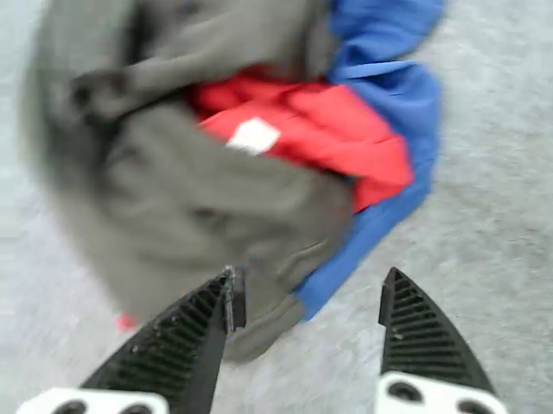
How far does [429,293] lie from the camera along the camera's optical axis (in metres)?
0.251

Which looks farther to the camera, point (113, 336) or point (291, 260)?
point (113, 336)

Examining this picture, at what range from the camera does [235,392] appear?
26.8 cm

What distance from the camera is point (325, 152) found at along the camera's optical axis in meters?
0.207

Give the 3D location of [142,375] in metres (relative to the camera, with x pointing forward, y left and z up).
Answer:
(0.081, 0.026, -0.036)

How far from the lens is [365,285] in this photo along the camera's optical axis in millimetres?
253

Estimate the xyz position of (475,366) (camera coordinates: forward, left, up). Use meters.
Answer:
(0.081, -0.043, -0.034)

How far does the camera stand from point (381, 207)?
9.29 inches

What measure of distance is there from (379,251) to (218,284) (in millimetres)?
161

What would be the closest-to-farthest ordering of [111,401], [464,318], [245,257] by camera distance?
[111,401]
[245,257]
[464,318]

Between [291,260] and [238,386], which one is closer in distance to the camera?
[291,260]

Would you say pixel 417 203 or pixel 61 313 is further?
pixel 61 313

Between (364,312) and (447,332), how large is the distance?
17.0 cm

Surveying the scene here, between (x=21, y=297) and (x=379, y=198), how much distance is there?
0.825 feet

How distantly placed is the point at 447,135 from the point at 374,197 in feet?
0.195

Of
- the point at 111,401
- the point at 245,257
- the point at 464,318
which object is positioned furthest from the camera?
the point at 464,318

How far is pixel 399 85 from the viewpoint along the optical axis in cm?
23.1

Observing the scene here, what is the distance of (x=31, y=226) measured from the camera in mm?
274

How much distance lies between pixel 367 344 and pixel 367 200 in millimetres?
97

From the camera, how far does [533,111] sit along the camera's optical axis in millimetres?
235

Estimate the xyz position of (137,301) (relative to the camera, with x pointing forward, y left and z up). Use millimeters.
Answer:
(231, 76, -58)

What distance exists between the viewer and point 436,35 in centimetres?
23.4

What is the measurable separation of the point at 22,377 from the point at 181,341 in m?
0.259
